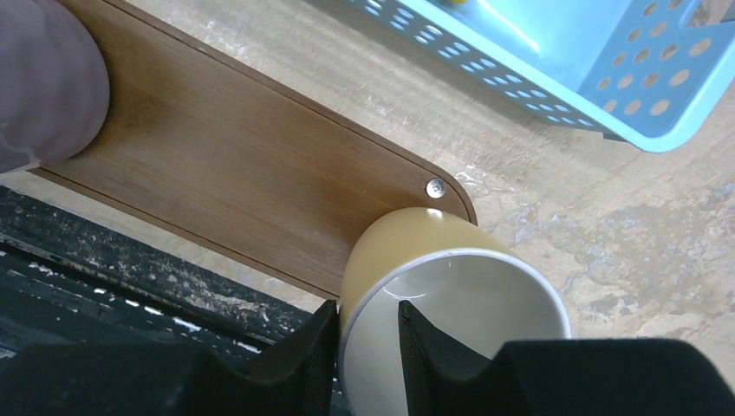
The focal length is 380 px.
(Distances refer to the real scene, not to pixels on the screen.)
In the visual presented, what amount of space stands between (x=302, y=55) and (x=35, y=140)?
0.132 metres

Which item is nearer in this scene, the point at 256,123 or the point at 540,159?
the point at 256,123

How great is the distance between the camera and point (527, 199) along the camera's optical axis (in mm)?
252

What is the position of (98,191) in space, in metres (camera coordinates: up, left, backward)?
(0.011, 0.149, -0.201)

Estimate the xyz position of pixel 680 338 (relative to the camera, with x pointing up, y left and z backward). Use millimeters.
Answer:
(-99, -241, -292)

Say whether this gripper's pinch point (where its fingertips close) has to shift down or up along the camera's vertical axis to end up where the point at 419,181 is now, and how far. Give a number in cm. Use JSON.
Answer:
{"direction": "up", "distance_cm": 5.4}

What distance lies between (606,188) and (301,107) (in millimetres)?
209

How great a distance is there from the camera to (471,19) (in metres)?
0.217

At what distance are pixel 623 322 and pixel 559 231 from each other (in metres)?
0.097

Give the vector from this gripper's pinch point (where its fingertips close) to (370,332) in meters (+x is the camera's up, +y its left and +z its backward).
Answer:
(-0.018, -0.001, -0.024)

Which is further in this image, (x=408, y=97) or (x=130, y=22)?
(x=408, y=97)

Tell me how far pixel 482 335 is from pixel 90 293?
0.790 feet

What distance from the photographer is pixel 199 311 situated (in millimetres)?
255

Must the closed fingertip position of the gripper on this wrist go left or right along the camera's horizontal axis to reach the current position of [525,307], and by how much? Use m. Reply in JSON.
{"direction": "right", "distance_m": 0.060}

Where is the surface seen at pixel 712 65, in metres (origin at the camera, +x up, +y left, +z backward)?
(0.062, -0.143, -0.157)

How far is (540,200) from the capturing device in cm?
25.3

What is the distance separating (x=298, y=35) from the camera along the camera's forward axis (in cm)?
21.4

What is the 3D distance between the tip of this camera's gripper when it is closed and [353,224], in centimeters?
7.7

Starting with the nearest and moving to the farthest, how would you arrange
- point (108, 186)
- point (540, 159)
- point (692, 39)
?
1. point (692, 39)
2. point (108, 186)
3. point (540, 159)

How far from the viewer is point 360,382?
0.138 meters

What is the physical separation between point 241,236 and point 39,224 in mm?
133

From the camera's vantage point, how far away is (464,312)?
178mm

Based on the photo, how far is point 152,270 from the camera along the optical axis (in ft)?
0.802

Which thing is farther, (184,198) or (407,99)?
(407,99)

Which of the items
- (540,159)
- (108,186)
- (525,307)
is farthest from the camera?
(540,159)

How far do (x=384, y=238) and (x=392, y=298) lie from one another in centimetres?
5.7

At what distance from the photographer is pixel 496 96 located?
0.233 metres
